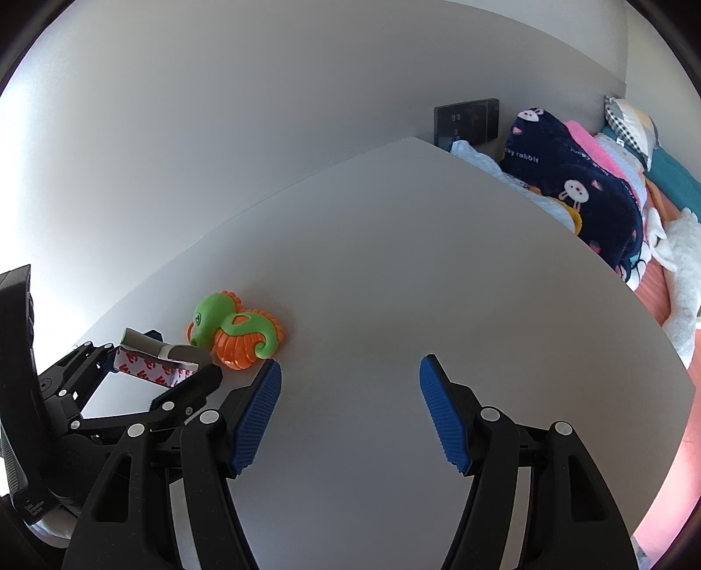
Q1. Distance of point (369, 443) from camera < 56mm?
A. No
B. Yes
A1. A.

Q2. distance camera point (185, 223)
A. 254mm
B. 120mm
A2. A.

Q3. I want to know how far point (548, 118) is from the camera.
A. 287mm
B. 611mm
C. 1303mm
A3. A.

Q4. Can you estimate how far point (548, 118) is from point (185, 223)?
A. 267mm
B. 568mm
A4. B.

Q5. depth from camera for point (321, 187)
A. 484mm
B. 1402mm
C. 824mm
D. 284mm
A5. D.

